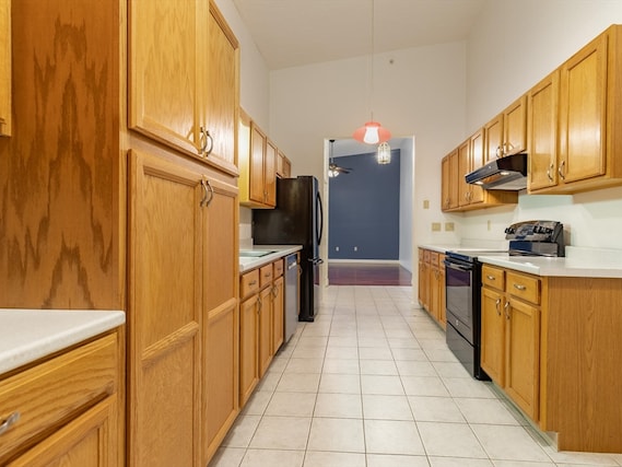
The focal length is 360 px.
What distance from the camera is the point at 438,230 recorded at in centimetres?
496

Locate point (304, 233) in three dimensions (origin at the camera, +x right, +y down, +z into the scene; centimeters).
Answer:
(-7, 0, 402)

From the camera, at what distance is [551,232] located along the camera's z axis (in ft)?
8.40

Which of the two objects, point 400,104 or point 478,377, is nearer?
point 478,377

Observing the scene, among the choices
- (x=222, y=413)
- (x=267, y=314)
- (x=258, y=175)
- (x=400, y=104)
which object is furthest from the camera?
(x=400, y=104)

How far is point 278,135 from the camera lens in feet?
17.1

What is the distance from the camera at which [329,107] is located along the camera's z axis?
5.14m

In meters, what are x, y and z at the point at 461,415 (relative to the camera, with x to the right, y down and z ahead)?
(0.86, 1.03, 2.04)

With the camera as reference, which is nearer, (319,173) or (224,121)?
(224,121)

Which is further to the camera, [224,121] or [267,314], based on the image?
[267,314]

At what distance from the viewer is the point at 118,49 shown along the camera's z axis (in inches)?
34.6

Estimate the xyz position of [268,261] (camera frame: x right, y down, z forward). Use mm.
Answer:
(-298, 199, 2513)

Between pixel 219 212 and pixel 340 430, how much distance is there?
1284mm

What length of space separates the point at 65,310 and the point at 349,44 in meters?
4.72

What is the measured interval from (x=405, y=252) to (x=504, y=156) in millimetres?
7260

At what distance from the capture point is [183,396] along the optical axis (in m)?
1.22

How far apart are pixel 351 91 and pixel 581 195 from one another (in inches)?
136

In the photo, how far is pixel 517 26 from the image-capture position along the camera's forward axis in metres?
3.40

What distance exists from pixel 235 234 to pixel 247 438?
1.02 metres

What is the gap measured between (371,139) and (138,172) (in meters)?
3.61

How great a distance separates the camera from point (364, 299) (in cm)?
540

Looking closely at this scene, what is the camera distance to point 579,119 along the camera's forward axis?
6.39ft

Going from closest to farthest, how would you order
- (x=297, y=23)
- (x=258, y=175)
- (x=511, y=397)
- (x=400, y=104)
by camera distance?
(x=511, y=397) → (x=258, y=175) → (x=297, y=23) → (x=400, y=104)
